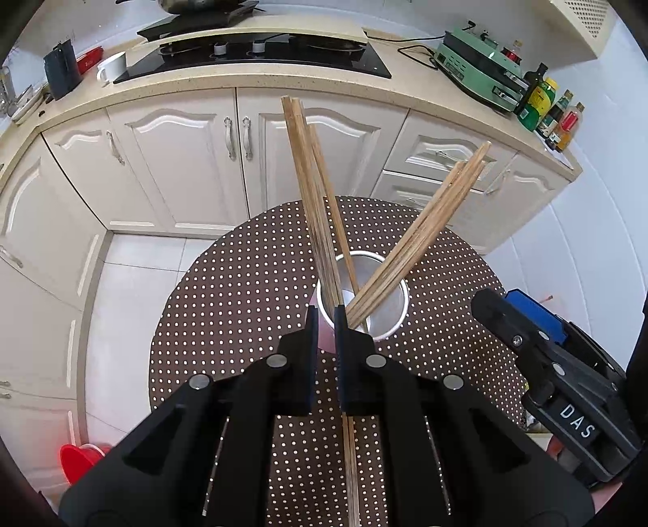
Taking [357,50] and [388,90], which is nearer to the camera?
[388,90]

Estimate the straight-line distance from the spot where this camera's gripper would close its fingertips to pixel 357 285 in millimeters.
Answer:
103

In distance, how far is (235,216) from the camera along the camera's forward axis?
87.5 cm

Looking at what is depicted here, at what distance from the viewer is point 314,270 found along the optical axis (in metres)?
0.319

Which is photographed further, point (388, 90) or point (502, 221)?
point (502, 221)

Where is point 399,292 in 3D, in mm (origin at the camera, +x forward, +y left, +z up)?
(214, -66, -37)

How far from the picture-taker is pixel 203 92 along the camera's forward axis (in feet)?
1.414

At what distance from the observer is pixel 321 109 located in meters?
0.504

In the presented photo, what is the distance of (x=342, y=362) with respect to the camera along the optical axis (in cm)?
7.8

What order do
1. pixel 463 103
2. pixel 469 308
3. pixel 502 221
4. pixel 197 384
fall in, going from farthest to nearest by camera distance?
pixel 502 221 > pixel 463 103 > pixel 469 308 > pixel 197 384

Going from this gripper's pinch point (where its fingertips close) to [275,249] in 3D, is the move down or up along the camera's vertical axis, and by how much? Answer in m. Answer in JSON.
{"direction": "up", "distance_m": 0.036}

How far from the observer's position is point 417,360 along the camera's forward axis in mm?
281

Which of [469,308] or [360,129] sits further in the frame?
[360,129]

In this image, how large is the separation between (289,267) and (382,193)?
1.800 ft

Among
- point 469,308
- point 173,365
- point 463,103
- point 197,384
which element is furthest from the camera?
point 463,103

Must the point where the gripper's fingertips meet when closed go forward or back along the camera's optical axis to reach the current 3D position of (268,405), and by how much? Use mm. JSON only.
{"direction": "back", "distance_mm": 73}

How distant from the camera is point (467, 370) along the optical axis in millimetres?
282

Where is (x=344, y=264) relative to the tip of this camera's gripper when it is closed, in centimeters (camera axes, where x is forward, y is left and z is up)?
(8.5, -1.7, 2.3)

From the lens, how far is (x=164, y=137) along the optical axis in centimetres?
52.3

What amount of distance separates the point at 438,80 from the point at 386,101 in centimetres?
29.0

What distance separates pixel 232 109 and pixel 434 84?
0.539m

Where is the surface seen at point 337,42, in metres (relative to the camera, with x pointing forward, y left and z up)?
(0.518, -0.034, 0.578)

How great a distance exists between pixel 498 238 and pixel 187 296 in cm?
126.9

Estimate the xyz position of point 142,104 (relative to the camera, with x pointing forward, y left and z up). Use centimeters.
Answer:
(41.5, 45.3, 36.2)

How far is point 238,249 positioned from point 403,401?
29.7cm

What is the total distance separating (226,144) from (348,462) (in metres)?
0.681

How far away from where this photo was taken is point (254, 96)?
0.462 metres
